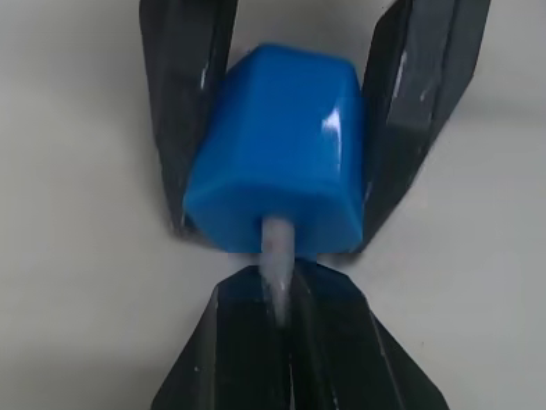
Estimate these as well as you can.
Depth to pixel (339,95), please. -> 0.095 m
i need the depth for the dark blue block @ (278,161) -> 0.087 m
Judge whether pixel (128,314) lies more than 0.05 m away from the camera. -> yes
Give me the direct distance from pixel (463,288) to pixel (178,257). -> 0.055 m
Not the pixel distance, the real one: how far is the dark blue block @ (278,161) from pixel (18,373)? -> 0.054 m
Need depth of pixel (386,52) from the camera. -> 0.097 m
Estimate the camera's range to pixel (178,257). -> 0.099 m
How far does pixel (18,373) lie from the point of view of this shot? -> 0.084 m
